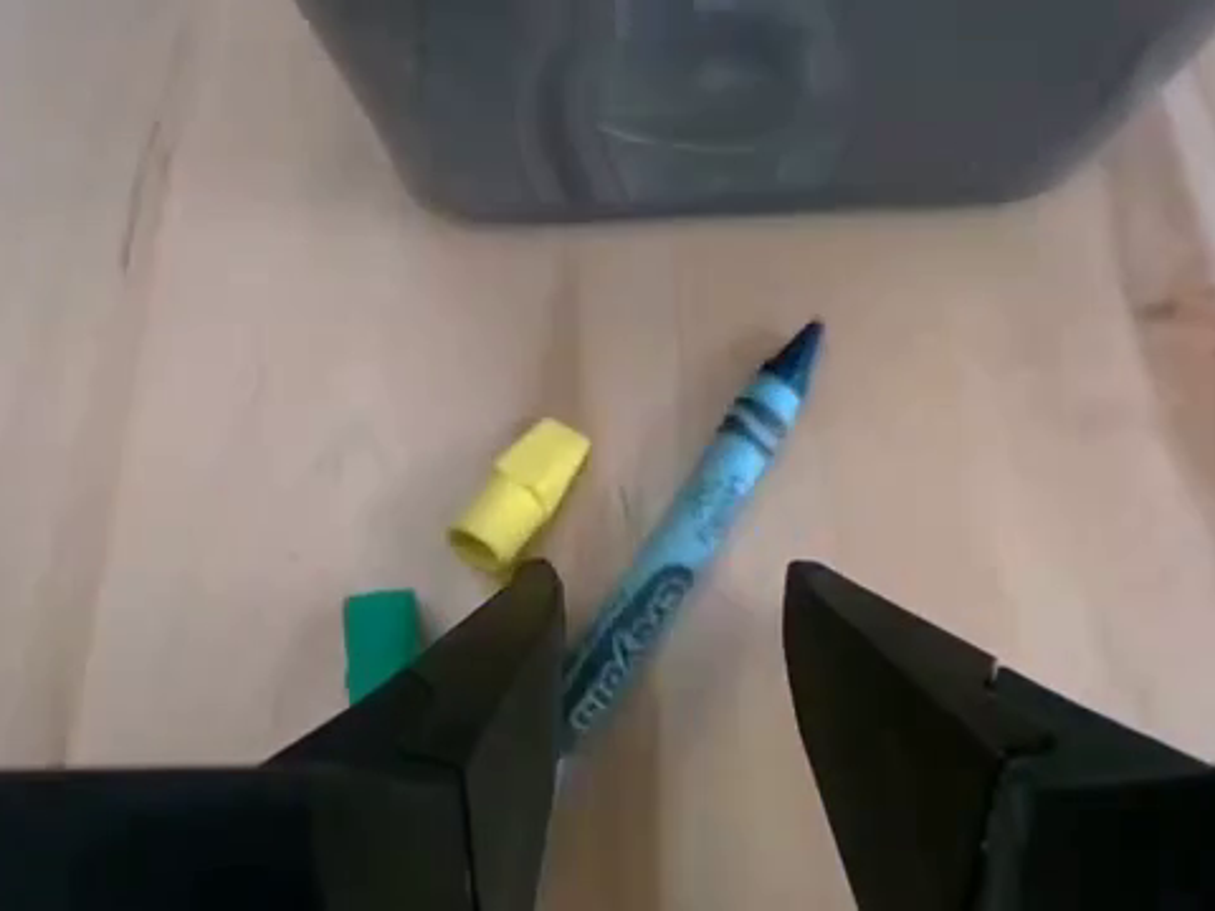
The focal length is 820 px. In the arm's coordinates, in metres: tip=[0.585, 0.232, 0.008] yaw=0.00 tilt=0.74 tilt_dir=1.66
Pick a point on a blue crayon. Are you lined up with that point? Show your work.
Blue crayon: pixel (697, 530)
Going straight down, the gripper lands at: (687, 598)
Gap right in the picture: about 0.001 m
Gap up in the picture: about 0.009 m
Picture right, in the arm's axes = (cos(yaw), sin(yaw)) = (cos(0.00), sin(0.00)) = (1.000, 0.000)
Picture up, in the arm's axes = (-sin(yaw), cos(yaw)) = (0.000, 1.000)
Move = gap right * picture right + gap up * picture up = 0.001 * (1.000, 0.000) + 0.009 * (0.000, 1.000) = (0.001, 0.009) m
New position = tip + move = (0.585, 0.232) + (0.001, 0.009) = (0.586, 0.241) m
Length of the move = sqrt(0.001^2 + 0.009^2) = 0.009 m
Lined up (within 0.02 m)? 0.009 < 0.02, so yes
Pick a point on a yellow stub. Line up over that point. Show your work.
Yellow stub: pixel (520, 489)
Going straight down, the gripper lands at: (687, 598)
Gap right in the picture: about -0.023 m
Gap up in the picture: about 0.014 m
Picture right, in the arm's axes = (cos(yaw), sin(yaw)) = (cos(0.00), sin(0.00)) = (1.000, 0.000)
Picture up, in the arm's axes = (-sin(yaw), cos(yaw)) = (0.000, 1.000)
Move = gap right * picture right + gap up * picture up = -0.023 * (1.000, 0.000) + 0.014 * (0.000, 1.000) = (-0.023, 0.014) m
New position = tip + move = (0.585, 0.232) + (-0.023, 0.014) = (0.562, 0.246) m
Length of the move = sqrt((-0.023)^2 + 0.014^2) = 0.027 m
Lined up already (within 0.02 m)? 0.027 >= 0.02, so no
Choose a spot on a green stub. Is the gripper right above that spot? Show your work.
Green stub: pixel (383, 641)
Going straight down, the gripper lands at: (687, 598)
Gap right in the picture: about -0.041 m
Gap up in the picture: about -0.006 m
Picture right, in the arm's axes = (cos(yaw), sin(yaw)) = (cos(0.00), sin(0.00)) = (1.000, 0.000)
Picture up, in the arm's axes = (-sin(yaw), cos(yaw)) = (0.000, 1.000)
Move = gap right * picture right + gap up * picture up = -0.041 * (1.000, 0.000) + (-0.006) * (0.000, 1.000) = (-0.041, -0.006) m
New position = tip + move = (0.585, 0.232) + (-0.041, -0.006) = (0.544, 0.226) m
Length of the move = sqrt((-0.041)^2 + (-0.006)^2) = 0.041 m
Lined up (within 0.02 m)? 0.041 >= 0.02, so no
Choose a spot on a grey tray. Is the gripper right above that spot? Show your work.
Grey tray: pixel (768, 102)
Going straight down, the gripper lands at: (687, 598)
Gap right in the picture: about 0.012 m
Gap up in the picture: about 0.062 m
Picture right, in the arm's axes = (cos(yaw), sin(yaw)) = (cos(0.00), sin(0.00)) = (1.000, 0.000)
Picture up, in the arm's axes = (-sin(yaw), cos(yaw)) = (0.000, 1.000)
Move = gap right * picture right + gap up * picture up = 0.012 * (1.000, 0.000) + 0.062 * (0.000, 1.000) = (0.012, 0.062) m
New position = tip + move = (0.585, 0.232) + (0.012, 0.062) = (0.597, 0.294) m
Length of the move = sqrt(0.012^2 + 0.062^2) = 0.063 m
Lined up (within 0.02 m)? 0.063 >= 0.02, so no
